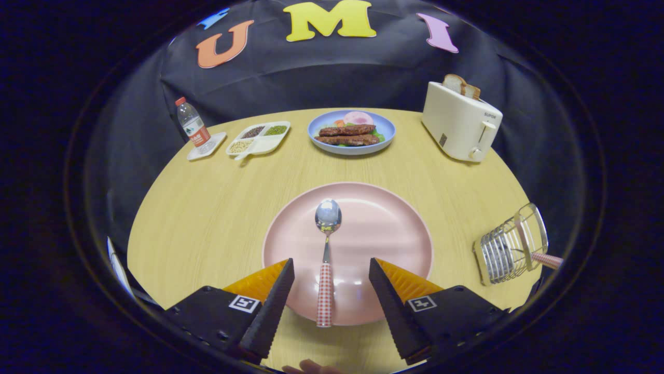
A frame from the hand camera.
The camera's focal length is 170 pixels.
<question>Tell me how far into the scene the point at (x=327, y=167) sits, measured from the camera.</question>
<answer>Close to 12.1 inches.</answer>
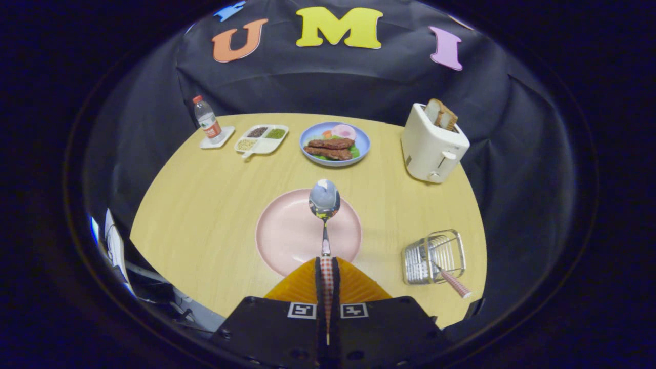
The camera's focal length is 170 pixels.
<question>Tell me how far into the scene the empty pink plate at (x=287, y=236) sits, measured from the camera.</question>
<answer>Close to 11.7 inches.</answer>
